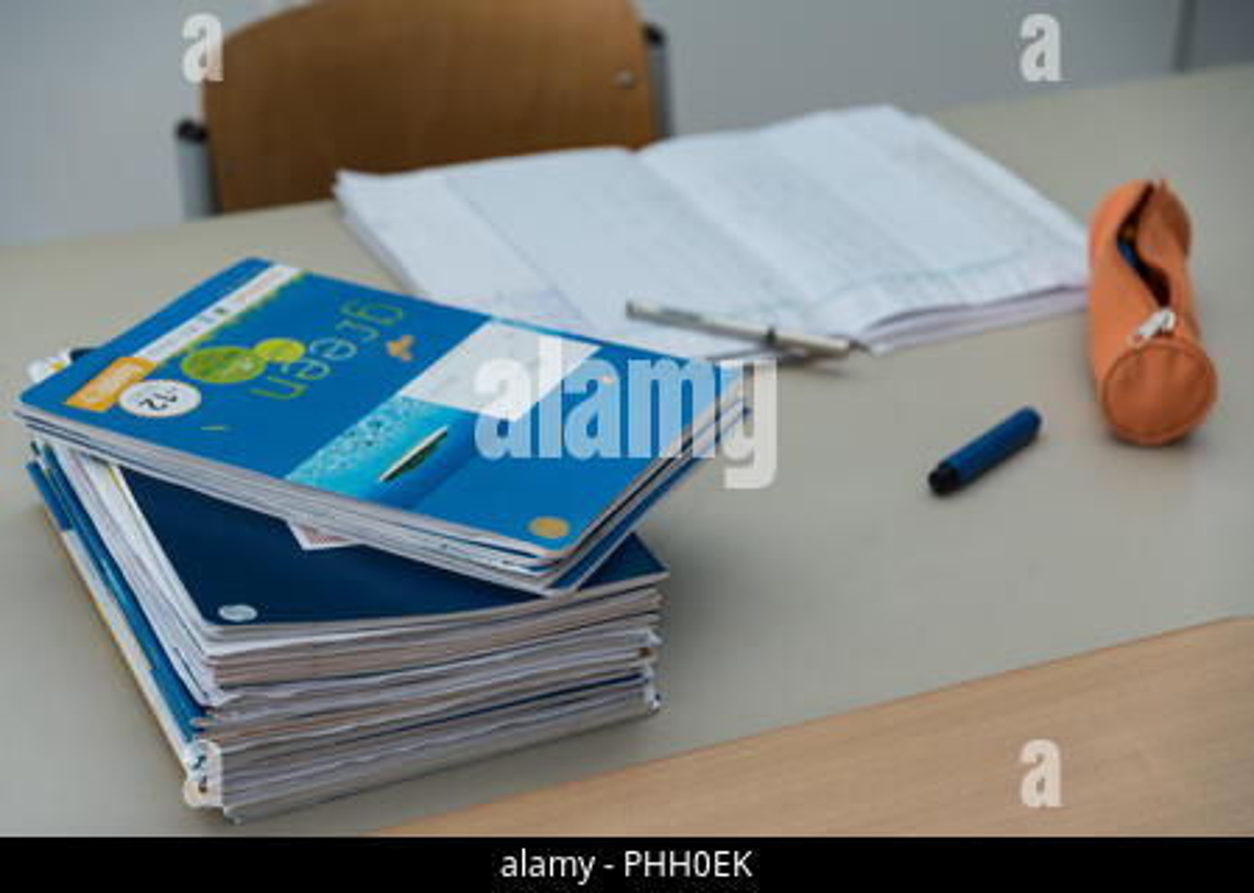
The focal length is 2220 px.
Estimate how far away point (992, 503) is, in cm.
109.8
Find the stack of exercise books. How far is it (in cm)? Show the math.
Pixel: (364, 528)
Edge pixels: (51, 512), (649, 551)
Size in the image = √((649 - 51)² + (551 - 512)²) = 599 px
Actual size ≈ 25.7 cm
Depth = focal length × actual size / size in the image = 2220 × 25.7 / 599 = 95.2 cm
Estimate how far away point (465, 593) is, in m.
0.923
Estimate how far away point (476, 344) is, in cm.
106.4
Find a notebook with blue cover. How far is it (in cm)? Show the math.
Pixel: (375, 417)
Edge pixels: (23, 394), (727, 422)
Size in the image = √((727 - 23)² + (422 - 394)²) = 705 px
Actual size ≈ 31.9 cm
Depth = focal length × actual size / size in the image = 2220 × 31.9 / 705 = 100.5 cm
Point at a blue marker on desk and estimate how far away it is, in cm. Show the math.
Pixel: (984, 450)
Edge pixels: (934, 486), (1040, 417)
Size in the image = √((1040 - 934)² + (486 - 417)²) = 126 px
Actual size ≈ 6.4 cm
Depth = focal length × actual size / size in the image = 2220 × 6.4 / 126 = 112.8 cm
